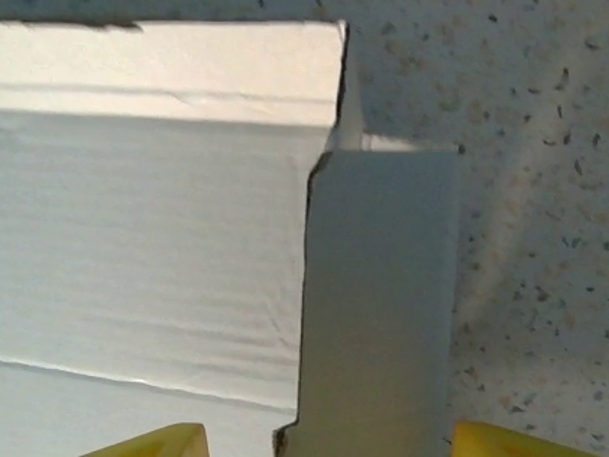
- Does the surface at (61, 83) appear deeper in the image than the surface at (564, 323)? Answer yes or no.
- Yes
- Looking at this photo, what's the depth of the surface at (359, 211)?
- 8.2 centimetres
- Is it the case that the surface at (603, 423) lies farther from the camera than the surface at (210, 373)? Answer yes or no.
- No
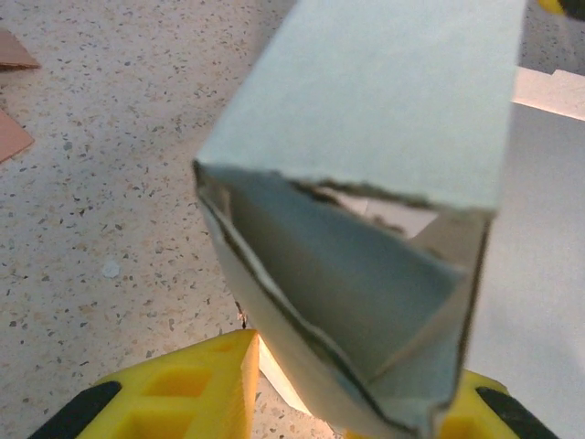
- Does the surface at (103, 354) appear deeper in the image than the surface at (490, 392)? Answer yes or no.
- Yes
- Looking at this photo, what's the depth of the surface at (542, 389)?
- 15.5 centimetres
- Is it the case that the surface at (229, 372) lies farther from the camera than the surface at (53, 343)? Answer yes or no.
- No
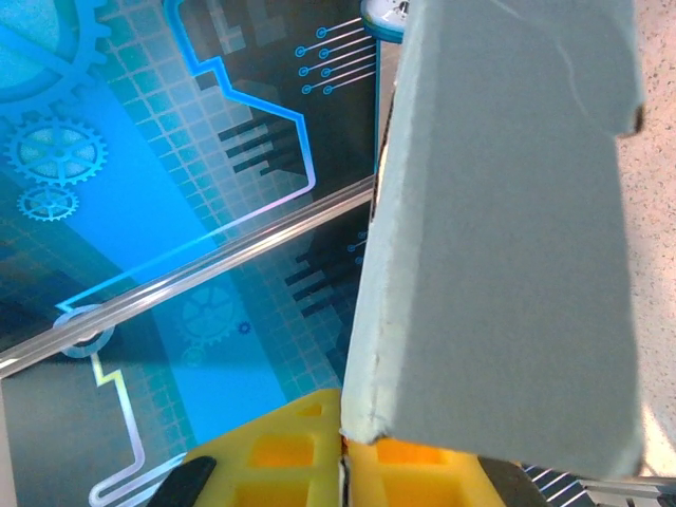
- Does the surface at (102, 303) appear deeper in the image than the surface at (312, 47)? Answer yes or no.
- Yes
- Looking at this photo, what's the depth of the surface at (33, 237)?
- 68.3 centimetres
- Is it the case that the surface at (64, 163) lies farther from the camera than the surface at (333, 317)? Answer yes or no.
- No
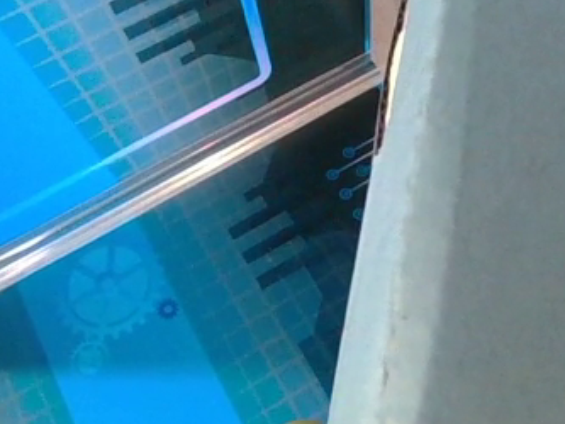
- Does the surface at (67, 87) appear deeper in the image than the surface at (139, 294)? Answer yes or no.
- No
- Looking at this photo, what's the depth of the surface at (75, 333)?
- 92.1 centimetres
- Is it the case that the surface at (426, 202) lies farther from the camera than the surface at (111, 56)? Answer yes or no.
- No
